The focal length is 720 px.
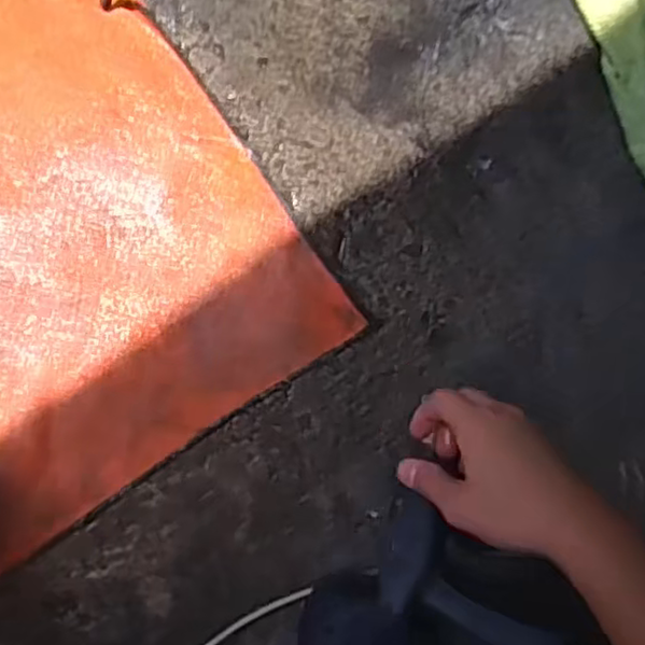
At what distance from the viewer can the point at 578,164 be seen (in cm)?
65.9

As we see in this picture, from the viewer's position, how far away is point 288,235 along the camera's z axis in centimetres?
61.0

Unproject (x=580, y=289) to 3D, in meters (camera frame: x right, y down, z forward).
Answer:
(0.226, -0.030, 0.655)

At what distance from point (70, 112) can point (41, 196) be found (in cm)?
7.3

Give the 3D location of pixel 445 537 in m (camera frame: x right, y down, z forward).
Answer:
(0.095, 0.170, 0.579)

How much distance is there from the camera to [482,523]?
468 millimetres

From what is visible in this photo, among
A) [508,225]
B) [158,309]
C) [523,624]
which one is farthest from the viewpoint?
[508,225]

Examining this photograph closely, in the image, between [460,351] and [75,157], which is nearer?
[75,157]

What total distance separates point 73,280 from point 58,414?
10.9 cm

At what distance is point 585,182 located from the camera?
2.158 feet

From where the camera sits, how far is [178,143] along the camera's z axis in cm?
59.5

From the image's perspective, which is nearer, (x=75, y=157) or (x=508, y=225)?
(x=75, y=157)

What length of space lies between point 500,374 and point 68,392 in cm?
37.0

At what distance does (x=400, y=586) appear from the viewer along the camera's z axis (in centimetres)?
55.7

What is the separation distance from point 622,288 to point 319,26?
0.353m

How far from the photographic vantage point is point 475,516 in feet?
1.550

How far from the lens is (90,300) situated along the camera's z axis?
0.579 meters

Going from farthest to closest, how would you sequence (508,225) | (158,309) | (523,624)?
1. (508,225)
2. (158,309)
3. (523,624)

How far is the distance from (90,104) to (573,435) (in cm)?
50.6

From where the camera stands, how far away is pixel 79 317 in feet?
1.896

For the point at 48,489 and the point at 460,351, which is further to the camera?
the point at 460,351

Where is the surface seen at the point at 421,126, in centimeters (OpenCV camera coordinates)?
(8.5, -17.2, 63.9)

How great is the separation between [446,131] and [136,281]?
299 mm
